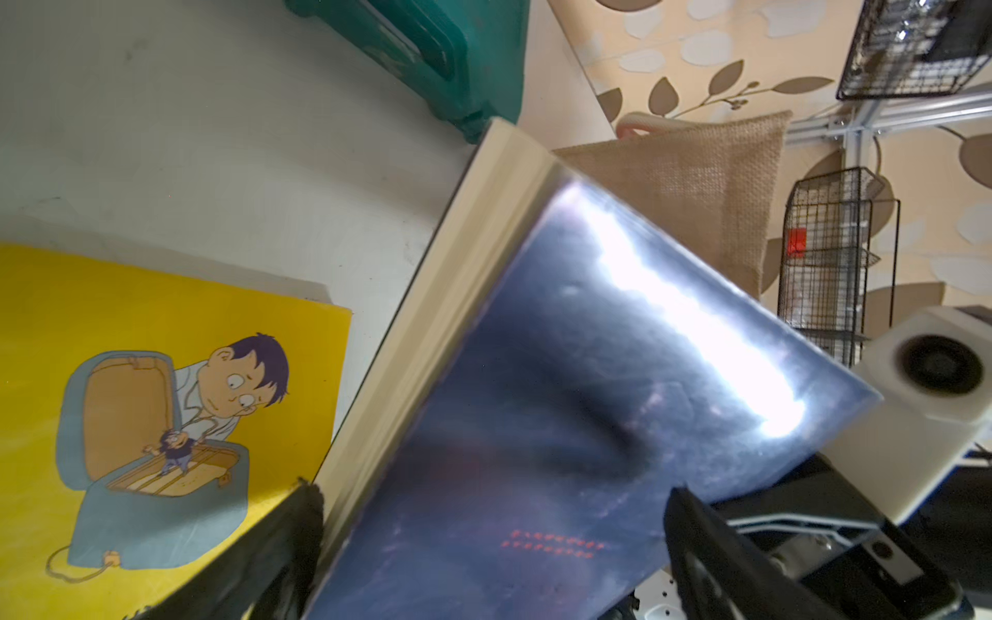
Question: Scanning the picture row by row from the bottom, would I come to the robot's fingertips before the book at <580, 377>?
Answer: yes

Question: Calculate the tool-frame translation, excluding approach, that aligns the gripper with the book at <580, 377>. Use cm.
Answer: 2.1 cm right, 3.6 cm up

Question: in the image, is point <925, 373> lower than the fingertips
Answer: no

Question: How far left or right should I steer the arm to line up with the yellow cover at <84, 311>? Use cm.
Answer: 16.7 cm left

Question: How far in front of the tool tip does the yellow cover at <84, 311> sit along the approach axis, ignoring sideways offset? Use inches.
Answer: 2.5 in

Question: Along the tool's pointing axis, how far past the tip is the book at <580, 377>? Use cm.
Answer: 0.6 cm

